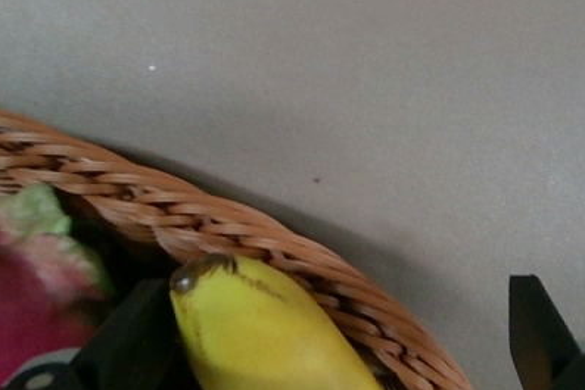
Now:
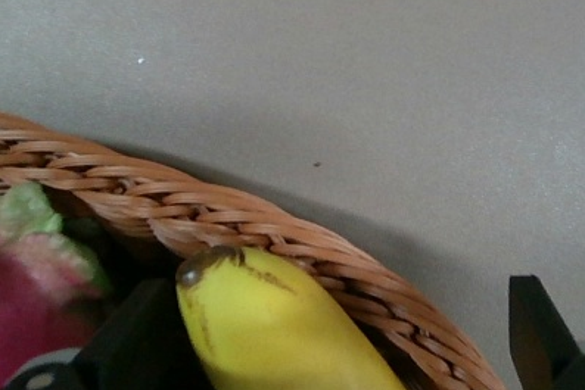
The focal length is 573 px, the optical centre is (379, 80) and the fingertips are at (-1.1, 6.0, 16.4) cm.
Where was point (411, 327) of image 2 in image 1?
[400, 347]
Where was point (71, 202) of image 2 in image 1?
[80, 205]
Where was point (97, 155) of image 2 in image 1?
[108, 162]
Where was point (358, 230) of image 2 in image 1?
[353, 247]
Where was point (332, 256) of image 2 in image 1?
[328, 274]
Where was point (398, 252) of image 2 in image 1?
[391, 271]
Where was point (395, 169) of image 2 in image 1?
[393, 190]
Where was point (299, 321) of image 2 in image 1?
[288, 328]
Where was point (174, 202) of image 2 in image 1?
[179, 212]
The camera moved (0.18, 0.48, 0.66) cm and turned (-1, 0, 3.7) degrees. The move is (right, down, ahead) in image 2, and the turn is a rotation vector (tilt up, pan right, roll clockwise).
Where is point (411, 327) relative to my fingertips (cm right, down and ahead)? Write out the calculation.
Same point in image 1: (400, 347)
Lens distortion: small
Corrected for the turn = (400, 347) rotated by (1, 0, -3.7) degrees = (417, 333)
Disparity in x = 417 - 411 = 6 px, too small to triangulate
Estimated depth: about 15.8 cm
Right of the camera = (x - centre x) * depth / focal length = (411 - 379) * 15.8 / 573 = 0.9 cm
Down from the camera = (y - centre y) * depth / focal length = (327 - 80) * 15.8 / 573 = 6.8 cm
From the fingertips = (right, down, depth) - fingertips = (0.9, 6.8, 15.8) - (-1.1, 6.0, 16.4) = (2.0, 0.8, -0.6) cm
If I closed now, would that point be between the fingertips? yes
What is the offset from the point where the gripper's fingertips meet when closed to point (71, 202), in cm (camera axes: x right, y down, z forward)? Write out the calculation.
Same point in image 1: (80, 205)
Lens distortion: small
Corrected for the turn = (80, 205) rotated by (1, 0, -3.7) degrees = (90, 213)
Disparity in x = 90 - 71 = 19 px
Pixels from centre = 90 - 379 = -289 px
Depth = (focal length * move right - pixels from centre * move ahead) / disparity = (573 * 0.18 - (-289) * 0.66) / 19 = (103.14 - (-190.74)) / 19 = 293.88 / 19 = 15.5 cm
Right of the camera = (x - centre x) * depth / focal length = (71 - 379) * 15.5 / 573 = -8.3 cm
Down from the camera = (y - centre y) * depth / focal length = (202 - 80) * 15.5 / 573 = 3.3 cm
From the fingertips = (right, down, depth) - fingertips = (-8.3, 3.3, 15.5) - (-1.1, 6.0, 16.4) = (-7.2, -2.7, -0.9) cm
If I closed now, would that point be between the fingertips? no
